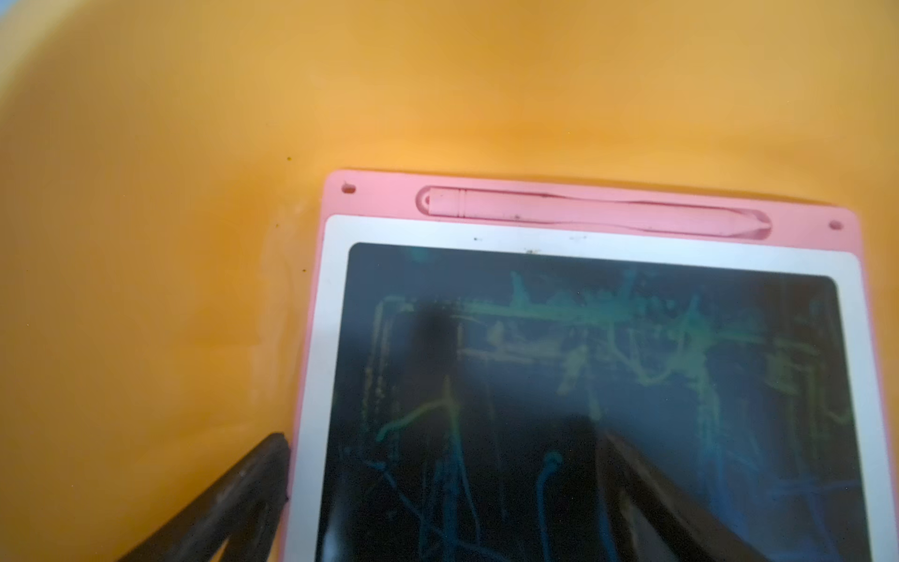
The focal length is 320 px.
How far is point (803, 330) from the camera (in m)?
0.098
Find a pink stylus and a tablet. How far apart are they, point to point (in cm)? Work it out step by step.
Pink stylus: pixel (441, 202), depth ≈ 10.2 cm
Tablet: pixel (510, 329), depth ≈ 9.8 cm
Gap in the image plane ≈ 4.3 cm
Depth gap = 10.2 - 9.8 = 0.4 cm
Straight-line distance = √(gap in the image plane² + depth gap²) = √(4.3² + 0.4²) = 4.3 cm
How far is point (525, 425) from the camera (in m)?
0.094
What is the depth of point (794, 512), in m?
0.094
